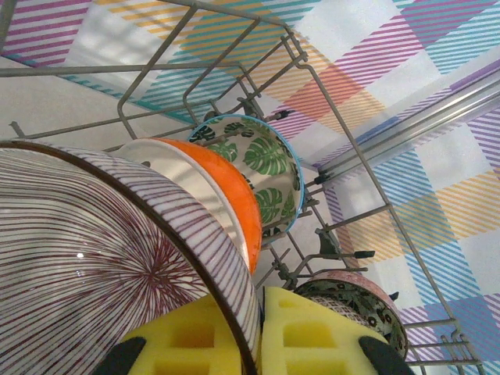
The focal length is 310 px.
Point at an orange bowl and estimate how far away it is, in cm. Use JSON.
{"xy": [228, 177], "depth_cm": 16.8}
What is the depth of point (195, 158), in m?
0.16
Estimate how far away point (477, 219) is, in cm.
48.3
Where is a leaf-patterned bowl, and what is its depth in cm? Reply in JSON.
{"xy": [261, 154], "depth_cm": 30.6}
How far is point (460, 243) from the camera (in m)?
0.49
